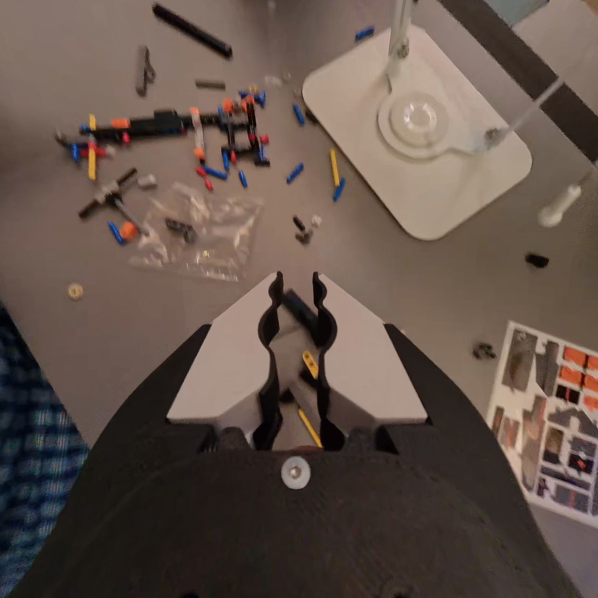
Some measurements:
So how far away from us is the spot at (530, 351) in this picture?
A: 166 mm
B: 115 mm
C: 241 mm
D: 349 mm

C

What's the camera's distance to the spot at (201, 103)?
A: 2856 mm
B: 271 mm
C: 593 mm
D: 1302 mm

B

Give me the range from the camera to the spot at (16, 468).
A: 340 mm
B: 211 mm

B

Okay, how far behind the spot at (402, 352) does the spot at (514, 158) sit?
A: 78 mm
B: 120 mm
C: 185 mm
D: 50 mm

C

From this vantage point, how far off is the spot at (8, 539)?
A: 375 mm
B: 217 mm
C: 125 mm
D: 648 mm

B

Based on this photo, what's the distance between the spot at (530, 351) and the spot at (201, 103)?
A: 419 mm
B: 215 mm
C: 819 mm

A

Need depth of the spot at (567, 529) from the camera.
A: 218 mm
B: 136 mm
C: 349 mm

A

